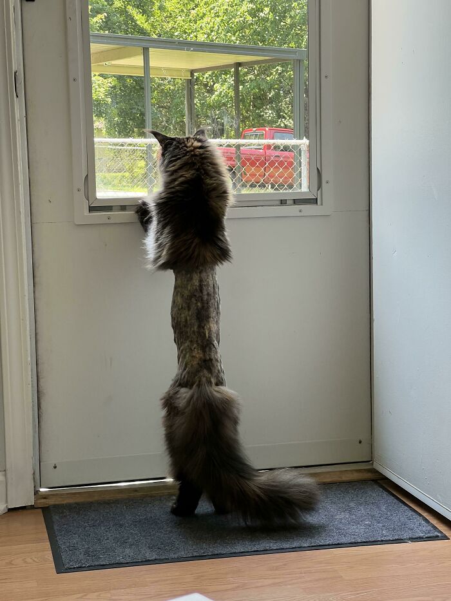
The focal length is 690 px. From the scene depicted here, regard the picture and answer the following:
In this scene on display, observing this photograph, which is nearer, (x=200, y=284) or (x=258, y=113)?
(x=200, y=284)

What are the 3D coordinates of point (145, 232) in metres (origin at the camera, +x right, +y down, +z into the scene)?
(-0.29, -0.25, 2.53)

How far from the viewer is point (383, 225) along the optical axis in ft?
8.55

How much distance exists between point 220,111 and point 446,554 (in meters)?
1.72

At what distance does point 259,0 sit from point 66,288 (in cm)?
130

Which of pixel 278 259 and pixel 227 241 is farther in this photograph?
pixel 278 259

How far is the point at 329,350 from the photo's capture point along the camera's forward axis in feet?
9.02

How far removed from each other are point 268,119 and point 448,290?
998 mm

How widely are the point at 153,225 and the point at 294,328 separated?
76cm

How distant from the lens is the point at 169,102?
8.46 ft

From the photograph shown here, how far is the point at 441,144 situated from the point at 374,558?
126 cm

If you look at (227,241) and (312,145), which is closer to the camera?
(227,241)

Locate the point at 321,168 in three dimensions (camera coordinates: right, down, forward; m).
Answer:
(0.37, -0.51, 2.69)

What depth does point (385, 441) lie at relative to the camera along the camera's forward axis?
265cm

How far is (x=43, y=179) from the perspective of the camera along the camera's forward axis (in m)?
2.46

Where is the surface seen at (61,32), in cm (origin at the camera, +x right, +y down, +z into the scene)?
(-57, -93, 241)

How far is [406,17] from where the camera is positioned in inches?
93.4

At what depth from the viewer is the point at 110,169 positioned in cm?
254

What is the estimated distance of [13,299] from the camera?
7.80ft

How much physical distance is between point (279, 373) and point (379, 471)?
1.79 feet

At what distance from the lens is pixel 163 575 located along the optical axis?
1.89 metres
